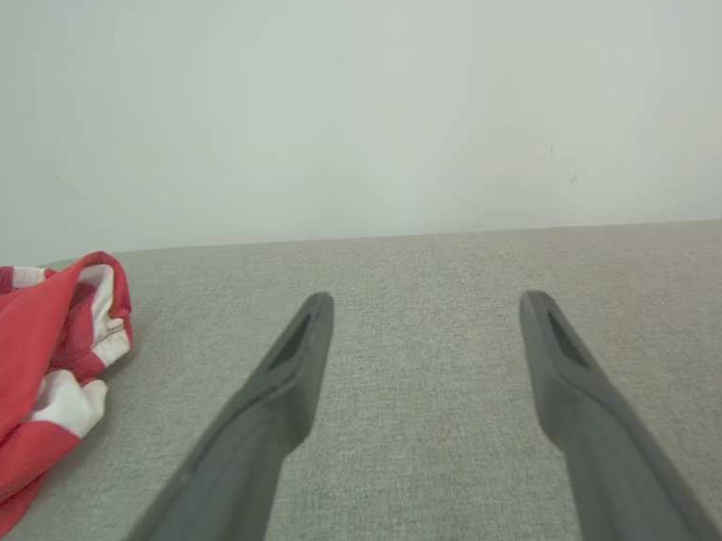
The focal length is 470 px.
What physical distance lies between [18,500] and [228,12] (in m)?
0.441

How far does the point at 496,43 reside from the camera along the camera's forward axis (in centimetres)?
47.4

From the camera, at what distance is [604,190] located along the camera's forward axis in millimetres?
535

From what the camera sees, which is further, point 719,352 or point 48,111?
point 48,111

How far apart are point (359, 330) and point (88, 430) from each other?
0.448 feet

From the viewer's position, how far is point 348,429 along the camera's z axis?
20.8cm

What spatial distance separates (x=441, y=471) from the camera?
0.183 metres

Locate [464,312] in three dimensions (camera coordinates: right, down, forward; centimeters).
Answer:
(6.4, 2.5, 27.7)

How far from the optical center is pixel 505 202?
54.6cm

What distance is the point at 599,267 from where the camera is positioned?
314mm

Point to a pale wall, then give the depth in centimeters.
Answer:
(421, 72), 48.9 centimeters

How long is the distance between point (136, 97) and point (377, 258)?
331 millimetres

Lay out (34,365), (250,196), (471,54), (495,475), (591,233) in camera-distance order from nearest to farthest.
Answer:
(495,475) → (34,365) → (591,233) → (471,54) → (250,196)

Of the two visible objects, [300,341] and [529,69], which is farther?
[529,69]

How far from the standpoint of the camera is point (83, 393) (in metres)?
0.217

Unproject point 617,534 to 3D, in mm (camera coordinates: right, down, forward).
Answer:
(35, 36, 57)

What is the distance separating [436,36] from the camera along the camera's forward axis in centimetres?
47.4

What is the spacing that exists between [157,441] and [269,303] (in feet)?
0.371
